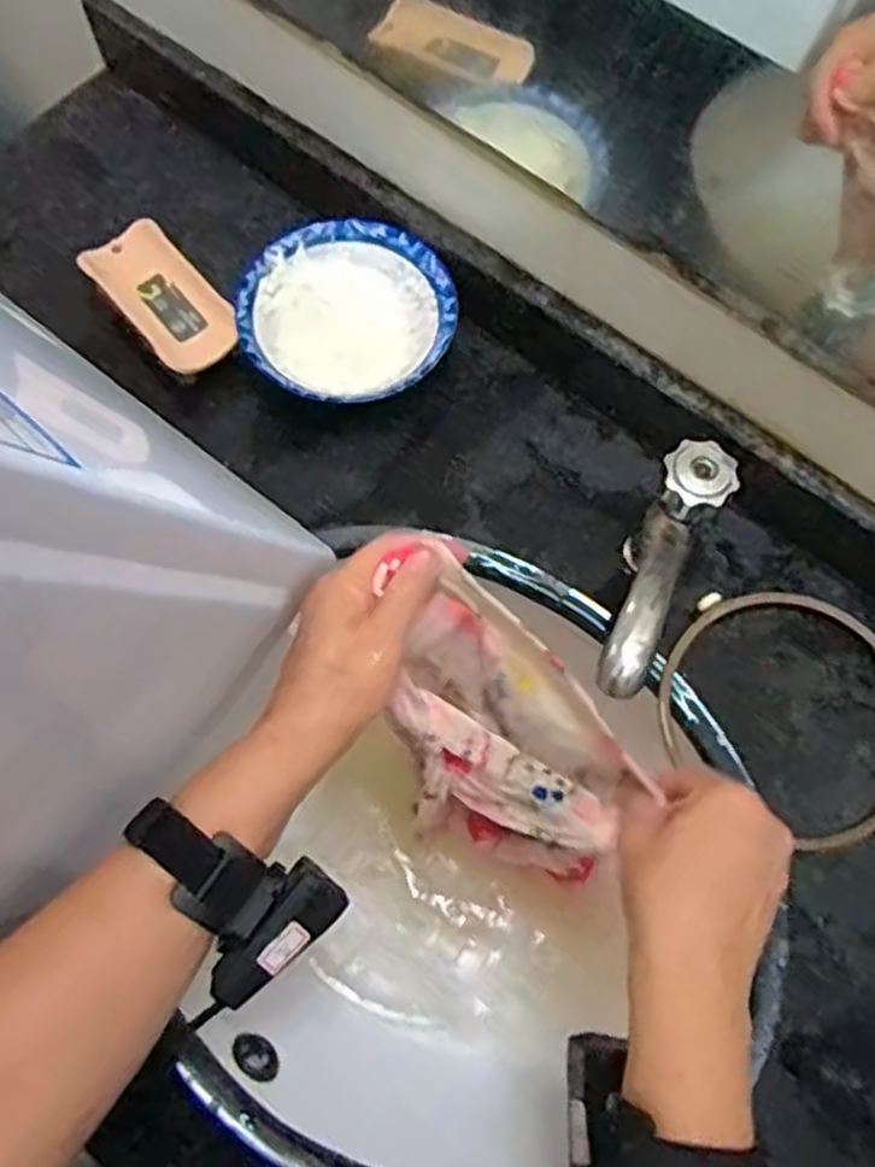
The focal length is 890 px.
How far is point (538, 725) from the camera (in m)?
0.433
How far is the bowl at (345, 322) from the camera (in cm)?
60.6
